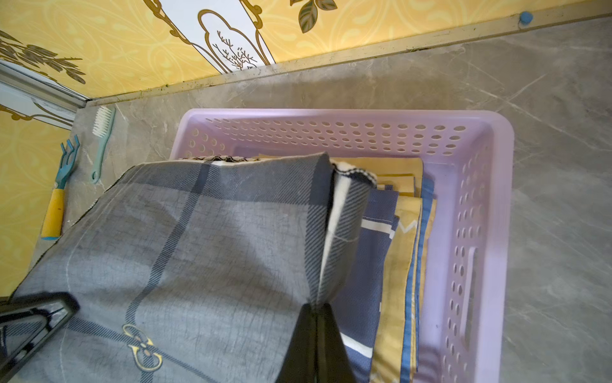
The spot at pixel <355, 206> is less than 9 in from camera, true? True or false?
true

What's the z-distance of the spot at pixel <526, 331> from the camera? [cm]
around 19.2 cm

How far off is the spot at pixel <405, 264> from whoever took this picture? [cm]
around 20.9 cm

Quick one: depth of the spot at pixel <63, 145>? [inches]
around 22.5 in

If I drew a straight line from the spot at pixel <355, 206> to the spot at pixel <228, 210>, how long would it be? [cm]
around 8.5 cm

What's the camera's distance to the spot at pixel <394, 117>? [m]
around 0.187 m

